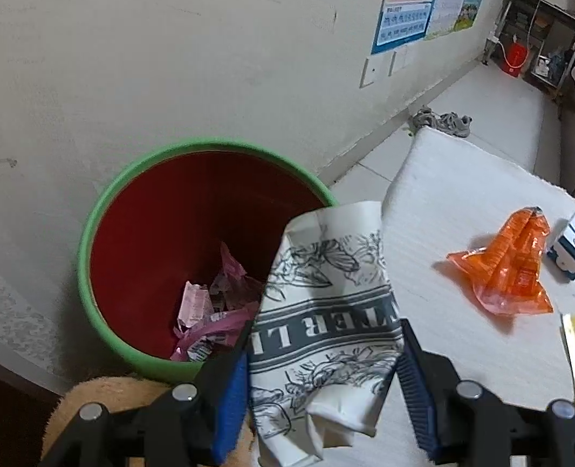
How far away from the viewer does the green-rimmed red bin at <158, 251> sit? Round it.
Close to 39 centimeters.
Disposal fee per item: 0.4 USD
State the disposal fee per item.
0.4 USD
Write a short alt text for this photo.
A gripper holds a black-and-white striped wrapper near a round container with a green rim, beside a white table with an orange packet.
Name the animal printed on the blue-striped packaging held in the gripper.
The held packaging's stripes are black and white, not blue.
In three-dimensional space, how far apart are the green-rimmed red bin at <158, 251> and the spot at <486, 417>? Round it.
approx 39 centimeters
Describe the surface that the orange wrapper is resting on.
A plain white tabletop
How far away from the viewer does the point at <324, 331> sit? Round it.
The camera is 10 centimeters from the point at <324, 331>.
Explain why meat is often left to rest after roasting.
Resting lets the juices settle back through the meat, so less runs out when it is carved.
